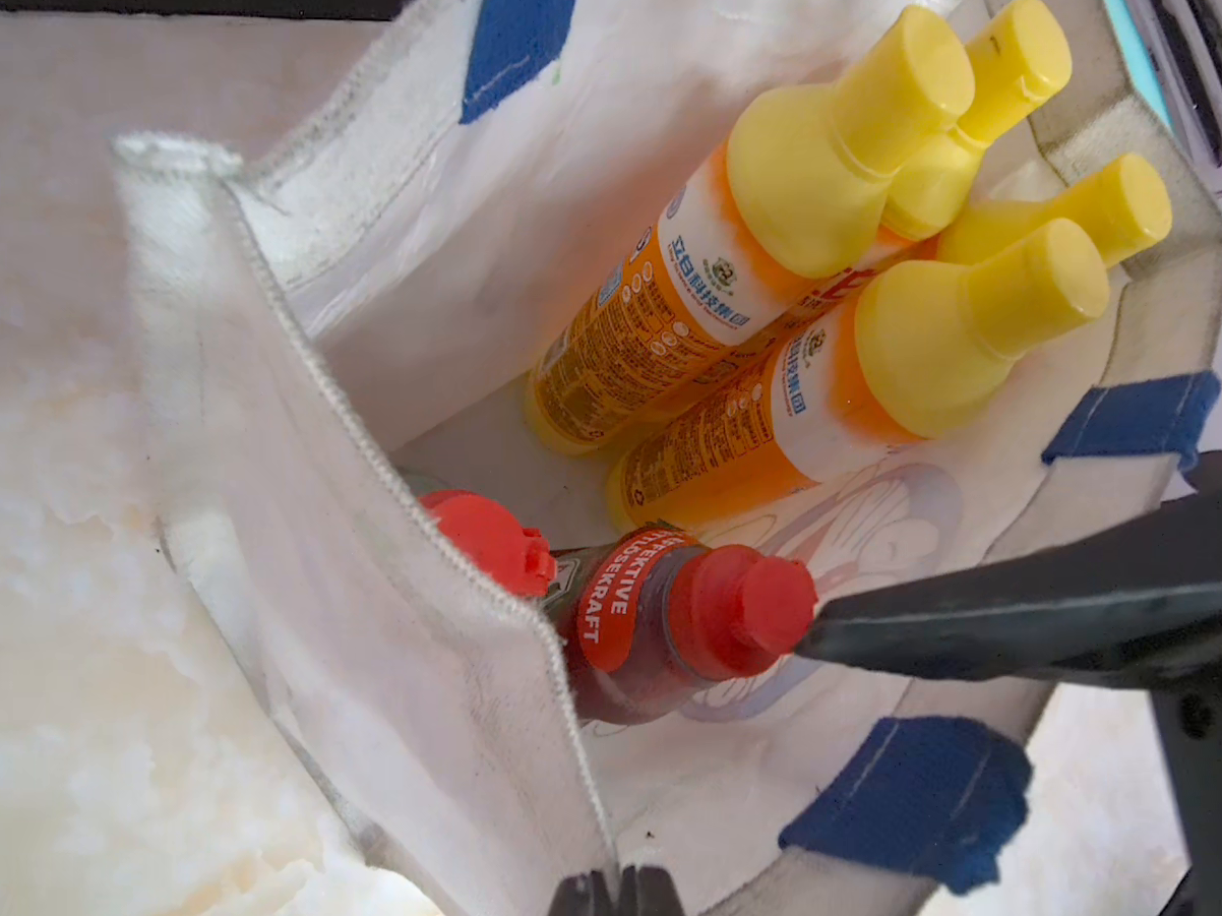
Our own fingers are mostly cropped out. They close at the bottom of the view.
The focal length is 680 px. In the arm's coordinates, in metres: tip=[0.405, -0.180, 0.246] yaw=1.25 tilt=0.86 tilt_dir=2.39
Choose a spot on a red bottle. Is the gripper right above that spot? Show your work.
Red bottle: pixel (670, 615)
Where the gripper would land: (606, 915)
Error right in the image ≈ 0.043 m
Error up in the image ≈ 0.051 m
Image right, in the arm's axes = (cos(yaw), sin(yaw)) = (cos(1.25), sin(1.25)) = (0.315, 0.949)
Image up, in the arm's axes = (-sin(yaw), cos(yaw)) = (-0.949, 0.315)
Move = error right × image right + error up × image up = 0.043 × (0.315, 0.949) + 0.051 × (-0.949, 0.315) = (-0.035, 0.057) m
Goal = tip + move = (0.405, -0.180) + (-0.035, 0.057) = (0.370, -0.123) m
Length of the move = √((-0.035)² + 0.057²) = 0.067 m
Lined up (within 0.02 m)? 0.067 ≥ 0.02, so no
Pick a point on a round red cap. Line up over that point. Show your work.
Round red cap: pixel (744, 594)
Where the gripper would land: (606, 915)
Error right in the image ≈ 0.049 m
Error up in the image ≈ 0.052 m
Image right, in the arm's axes = (cos(yaw), sin(yaw)) = (cos(1.25), sin(1.25)) = (0.315, 0.949)
Image up, in the arm's axes = (-sin(yaw), cos(yaw)) = (-0.949, 0.315)
Move = error right × image right + error up × image up = 0.049 × (0.315, 0.949) + 0.052 × (-0.949, 0.315) = (-0.034, 0.063) m
Goal = tip + move = (0.405, -0.180) + (-0.034, 0.063) = (0.371, -0.117) m
Length of the move = √((-0.034)² + 0.063²) = 0.072 m
Lined up already (within 0.02 m)? 0.072 ≥ 0.02, so no
